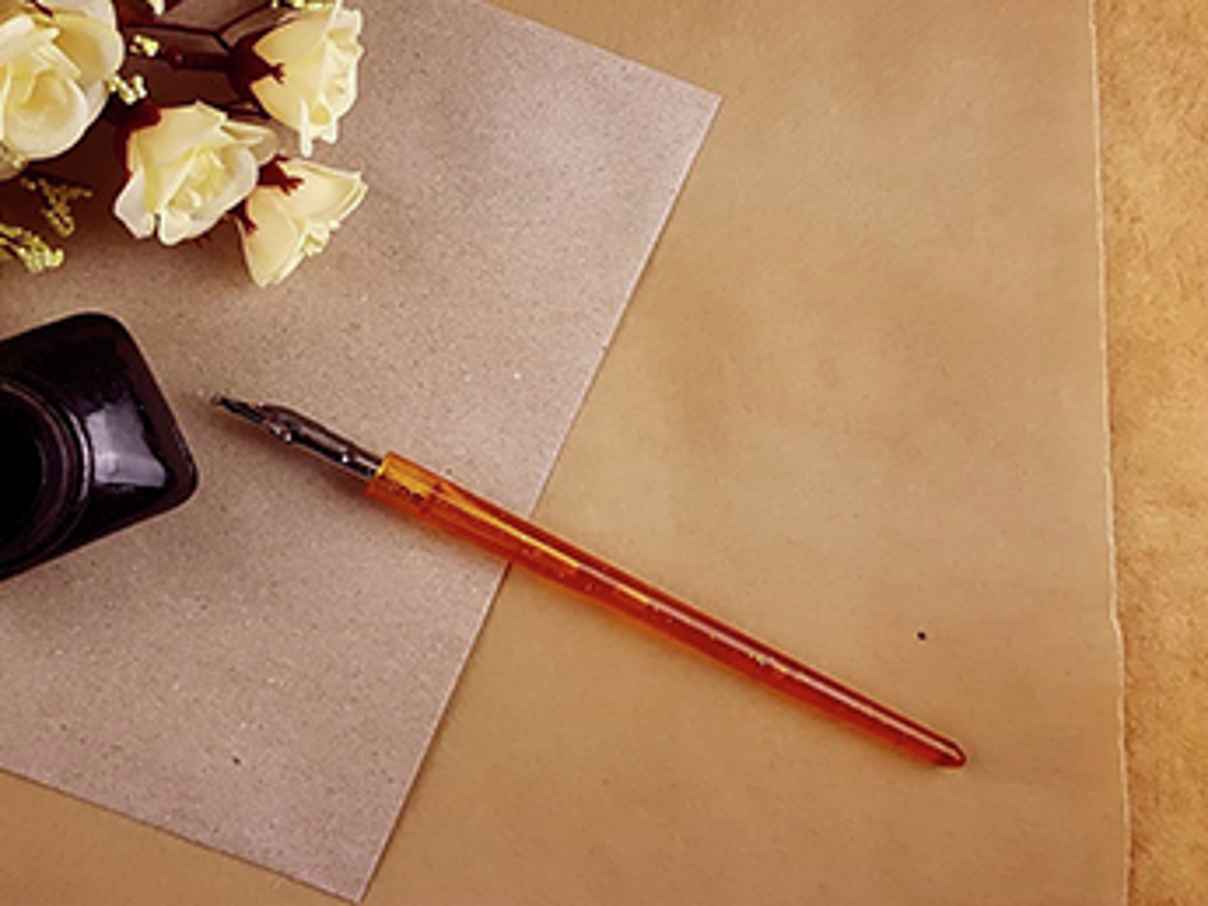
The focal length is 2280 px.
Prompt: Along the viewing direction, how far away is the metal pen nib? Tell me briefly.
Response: It's about 45.8 centimetres away.

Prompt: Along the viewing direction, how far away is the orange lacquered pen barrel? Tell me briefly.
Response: It's about 46.7 centimetres away.

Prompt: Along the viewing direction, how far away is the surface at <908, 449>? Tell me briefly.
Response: It's about 48.2 centimetres away.

